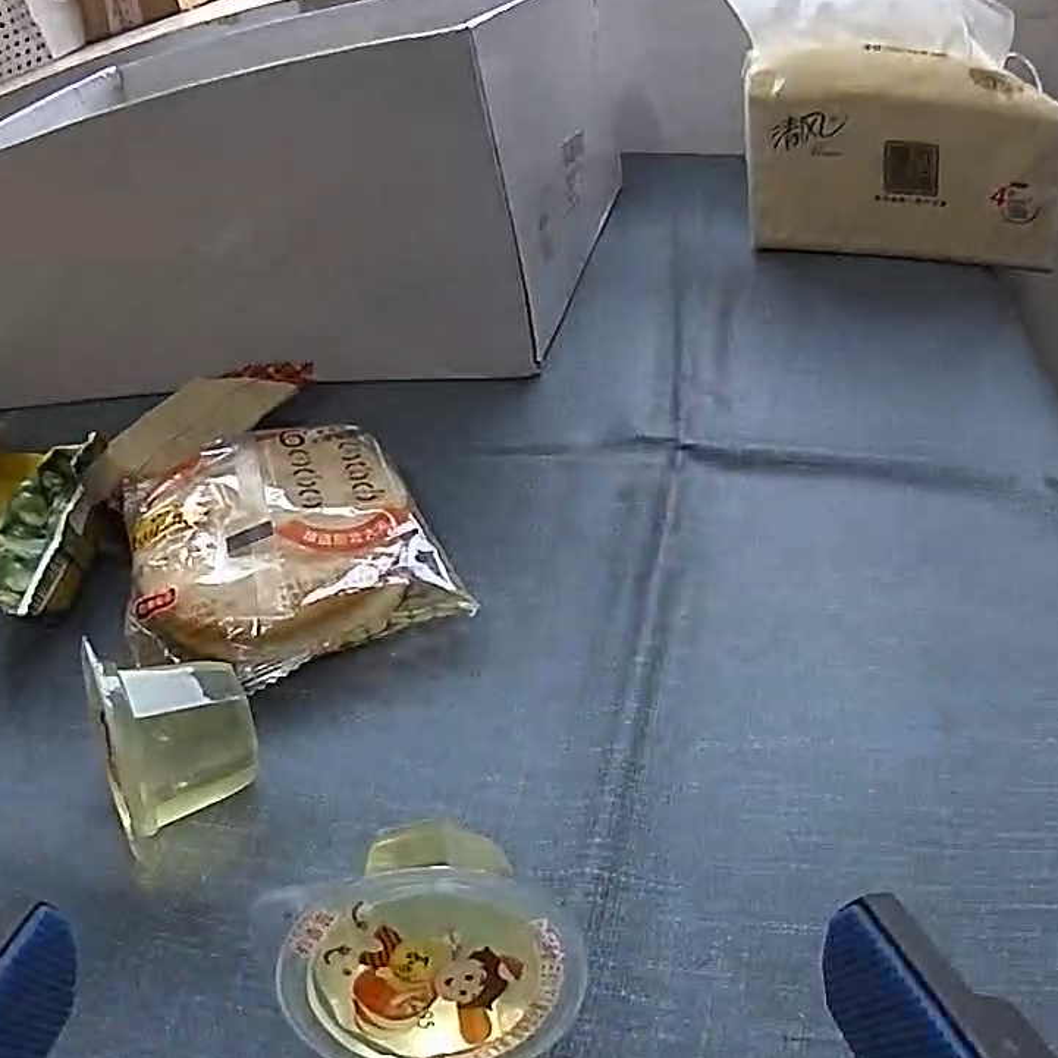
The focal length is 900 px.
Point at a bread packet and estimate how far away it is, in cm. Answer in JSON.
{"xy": [283, 543], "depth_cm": 22.0}
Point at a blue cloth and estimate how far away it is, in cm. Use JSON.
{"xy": [826, 587], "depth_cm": 20.0}
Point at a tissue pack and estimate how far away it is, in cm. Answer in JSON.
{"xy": [900, 162], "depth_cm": 27.9}
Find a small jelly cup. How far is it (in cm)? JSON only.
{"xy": [430, 991], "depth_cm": 13.1}
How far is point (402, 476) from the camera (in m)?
0.27
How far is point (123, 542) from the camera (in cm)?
27.3
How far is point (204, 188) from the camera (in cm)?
26.6
